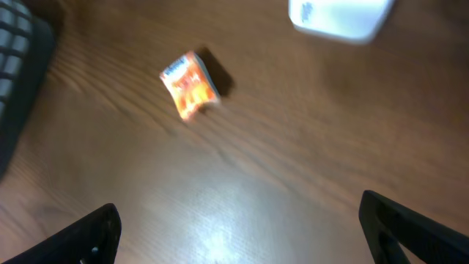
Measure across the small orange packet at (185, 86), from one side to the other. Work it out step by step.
True size ~ 5.1 cm
Edges: (171, 94), (208, 75)
Apparent size = sqrt((208 - 171)**2 + (94 - 75)**2) = 42 px
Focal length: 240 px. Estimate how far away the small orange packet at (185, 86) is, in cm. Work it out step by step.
Distance = focal length * true size / apparent size = 240 * 5.1 / 42 = 29.1 cm
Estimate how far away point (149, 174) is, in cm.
33.7
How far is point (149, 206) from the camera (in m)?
0.335
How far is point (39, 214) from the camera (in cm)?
39.5
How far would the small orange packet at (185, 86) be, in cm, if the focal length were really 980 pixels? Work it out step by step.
Distance = focal length * true size / apparent size = 980 * 5.1 / 42 = 119.0 cm
